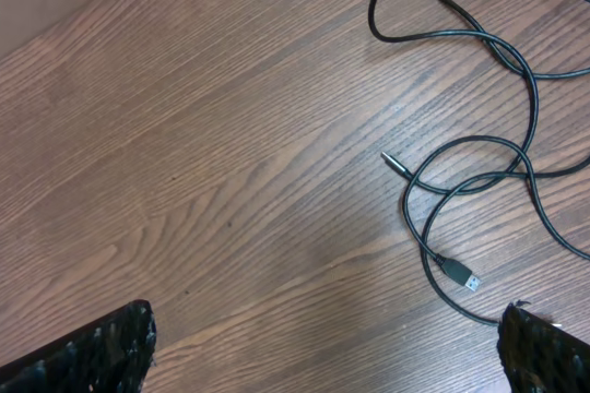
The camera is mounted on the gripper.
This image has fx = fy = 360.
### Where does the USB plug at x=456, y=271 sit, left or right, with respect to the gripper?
Right

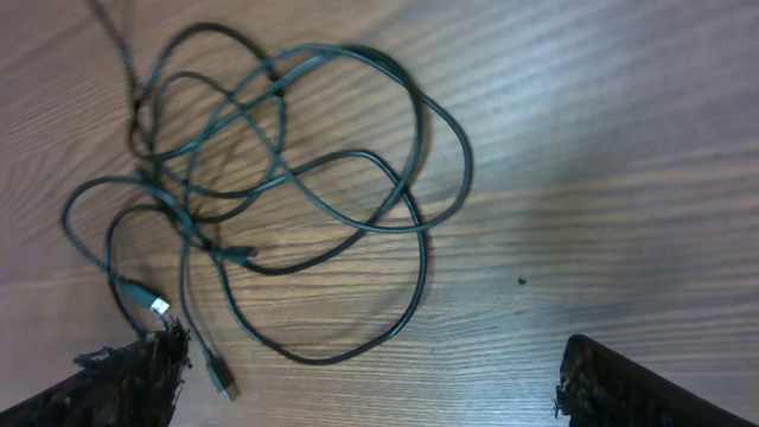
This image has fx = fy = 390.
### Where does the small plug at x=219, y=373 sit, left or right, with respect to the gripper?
Left

